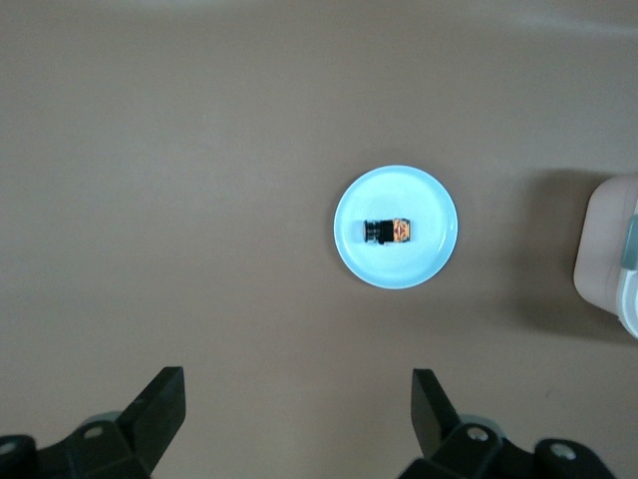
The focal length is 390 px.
Prompt: Where in the image do you see a blue plate, and how far from the camera (in millimeters)? Return JSON.
Response: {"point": [399, 190], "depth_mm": 590}

Prompt: In this photo, does pixel (391,341) lie less than 1000 mm from the point the shot was taken from? Return JSON.
Response: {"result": true}

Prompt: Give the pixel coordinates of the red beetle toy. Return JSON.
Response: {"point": null}

Prompt: What's the camera depth reading for pixel (14,285)? Give it in millimeters. Return JSON.
Response: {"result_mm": 620}

